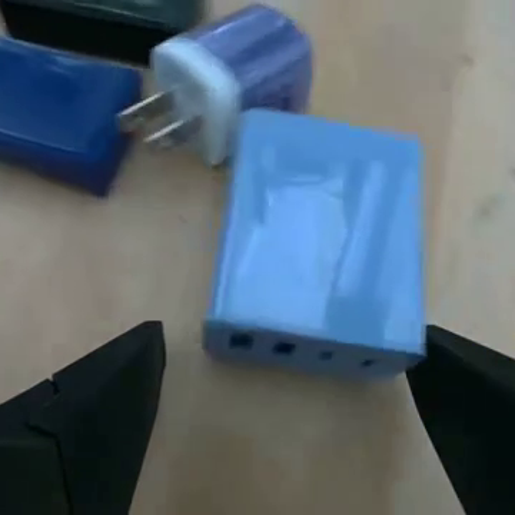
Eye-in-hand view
**Question:** relative position of the blue rectangle wrt fingertips in gripper coords
I need it in cm.
**Answer:** 7 left, then 5 up, then 3 forward

**Question:** Distance between end-effector fingertips and the blue plug adapter? I need it in cm. Leave out the unit.
**Answer:** 7

**Question:** Could you estimate how far the light-blue block is from the fingertips of the gripper? I need it in cm. Leave out the unit.
**Answer:** 3

